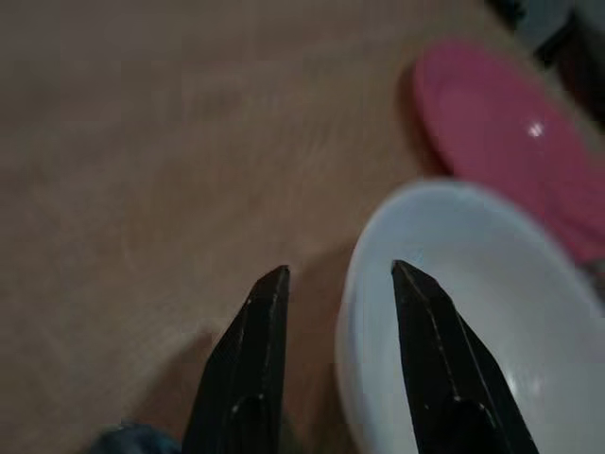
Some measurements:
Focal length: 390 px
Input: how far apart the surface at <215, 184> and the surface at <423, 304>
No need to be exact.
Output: Just about 0.14 metres.
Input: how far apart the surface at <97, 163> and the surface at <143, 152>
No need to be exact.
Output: Just about 0.02 metres.
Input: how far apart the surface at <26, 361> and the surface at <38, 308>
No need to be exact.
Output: Just about 0.02 metres.
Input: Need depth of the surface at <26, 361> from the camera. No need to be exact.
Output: That's 0.13 metres.
